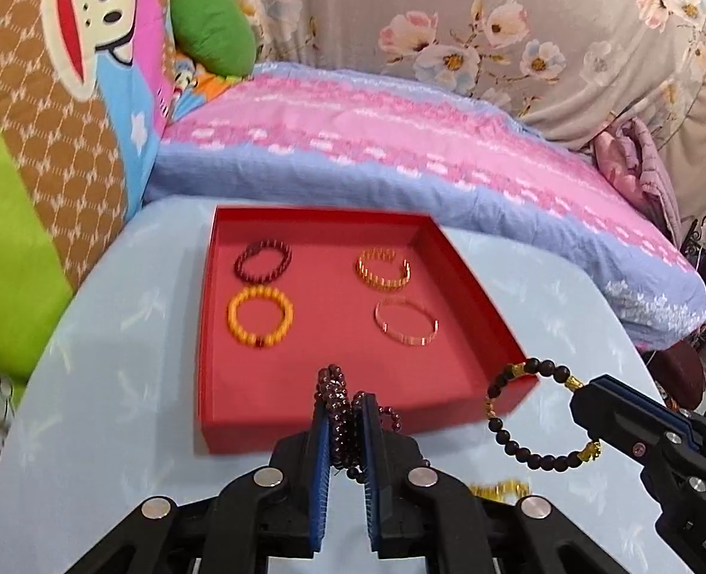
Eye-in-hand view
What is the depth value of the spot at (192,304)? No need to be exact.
The depth at the spot at (192,304) is 0.31 meters.
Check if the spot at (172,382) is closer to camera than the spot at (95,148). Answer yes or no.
Yes
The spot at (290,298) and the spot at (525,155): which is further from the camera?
In terms of distance to the camera, between the spot at (290,298) and the spot at (525,155) the larger belongs to the spot at (525,155).
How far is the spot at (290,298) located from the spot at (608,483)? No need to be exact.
The spot at (290,298) and the spot at (608,483) sit about 0.35 meters from each other.
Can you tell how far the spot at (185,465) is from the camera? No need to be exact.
The camera is separated from the spot at (185,465) by 0.20 meters.
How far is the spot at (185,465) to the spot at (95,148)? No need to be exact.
The vector from the spot at (185,465) to the spot at (95,148) has a length of 0.32 meters.
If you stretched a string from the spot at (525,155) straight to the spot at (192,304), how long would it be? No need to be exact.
The spot at (525,155) and the spot at (192,304) are 0.91 meters apart.
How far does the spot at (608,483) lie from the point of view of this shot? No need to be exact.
The camera's distance to the spot at (608,483) comes out to 0.24 meters.
